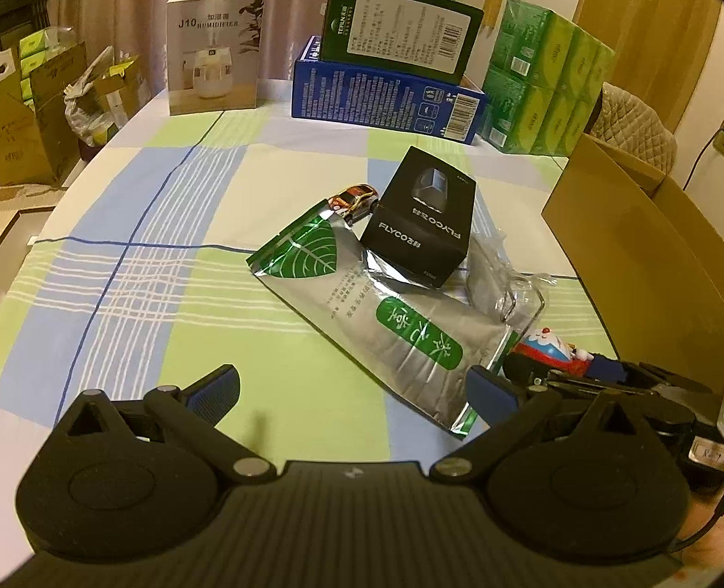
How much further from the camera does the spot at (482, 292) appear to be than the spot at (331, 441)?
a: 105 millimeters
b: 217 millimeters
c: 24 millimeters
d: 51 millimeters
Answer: d
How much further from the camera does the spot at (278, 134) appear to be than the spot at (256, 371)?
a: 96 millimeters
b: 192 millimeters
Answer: b
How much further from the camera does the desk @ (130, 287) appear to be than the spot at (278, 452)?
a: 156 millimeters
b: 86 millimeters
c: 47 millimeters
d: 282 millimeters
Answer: c
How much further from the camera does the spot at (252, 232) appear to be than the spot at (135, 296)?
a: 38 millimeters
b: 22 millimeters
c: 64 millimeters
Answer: c
